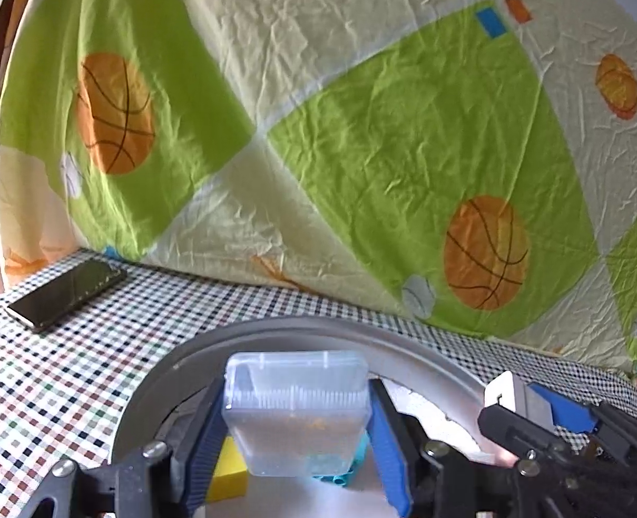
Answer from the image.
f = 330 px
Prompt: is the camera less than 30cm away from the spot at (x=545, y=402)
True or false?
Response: True.

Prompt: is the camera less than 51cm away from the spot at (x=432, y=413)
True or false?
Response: True.

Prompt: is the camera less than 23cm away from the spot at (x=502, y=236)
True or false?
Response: False.

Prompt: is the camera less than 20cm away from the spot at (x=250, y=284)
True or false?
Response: False.

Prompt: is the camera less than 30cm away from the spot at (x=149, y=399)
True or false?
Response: True.

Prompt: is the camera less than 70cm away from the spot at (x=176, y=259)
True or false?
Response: True.

